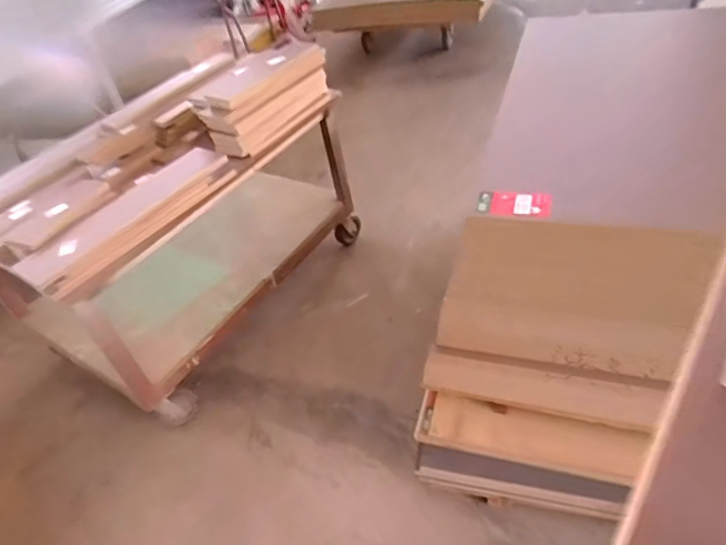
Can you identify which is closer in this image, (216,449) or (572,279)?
(572,279)

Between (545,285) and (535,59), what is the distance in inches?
38.37

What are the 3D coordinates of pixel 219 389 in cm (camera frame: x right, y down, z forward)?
(-55.7, 45.1, 204.8)

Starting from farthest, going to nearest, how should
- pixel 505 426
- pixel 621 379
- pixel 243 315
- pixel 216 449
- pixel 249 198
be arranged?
1. pixel 249 198
2. pixel 243 315
3. pixel 216 449
4. pixel 505 426
5. pixel 621 379

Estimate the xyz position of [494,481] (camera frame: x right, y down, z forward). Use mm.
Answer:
(375, 598, 1554)

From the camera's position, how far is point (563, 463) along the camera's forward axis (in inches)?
57.48

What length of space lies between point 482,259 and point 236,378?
3.925 feet

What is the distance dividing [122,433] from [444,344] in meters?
1.289

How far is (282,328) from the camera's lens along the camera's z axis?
84.90 inches

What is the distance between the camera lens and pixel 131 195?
1.575 m

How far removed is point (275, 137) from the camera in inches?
75.40

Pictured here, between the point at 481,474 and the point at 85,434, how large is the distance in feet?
4.794

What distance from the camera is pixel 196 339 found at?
1.976 metres

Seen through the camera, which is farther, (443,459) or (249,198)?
(249,198)

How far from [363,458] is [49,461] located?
1172mm

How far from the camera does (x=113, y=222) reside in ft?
4.927

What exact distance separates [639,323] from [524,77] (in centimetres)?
110.7

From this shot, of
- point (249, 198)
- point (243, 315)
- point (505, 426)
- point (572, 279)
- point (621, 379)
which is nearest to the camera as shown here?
point (572, 279)

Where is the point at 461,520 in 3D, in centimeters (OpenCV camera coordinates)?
(28.8, 72.9, 158.8)

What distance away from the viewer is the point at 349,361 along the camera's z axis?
208.8cm

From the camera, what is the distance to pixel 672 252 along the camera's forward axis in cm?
98.1

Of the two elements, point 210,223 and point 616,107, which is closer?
point 616,107

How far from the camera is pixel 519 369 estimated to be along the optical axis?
1.476 metres
